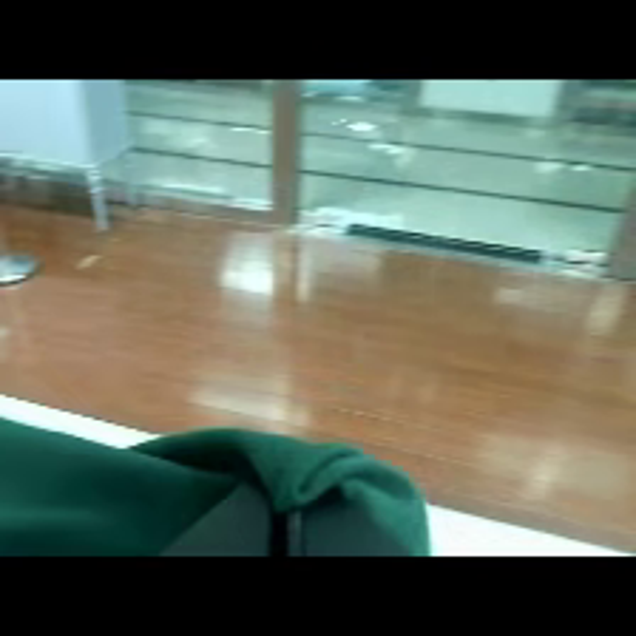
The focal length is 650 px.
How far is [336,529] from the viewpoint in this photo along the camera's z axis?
0.147 metres

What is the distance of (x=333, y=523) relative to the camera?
151 mm

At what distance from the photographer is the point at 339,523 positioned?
151mm
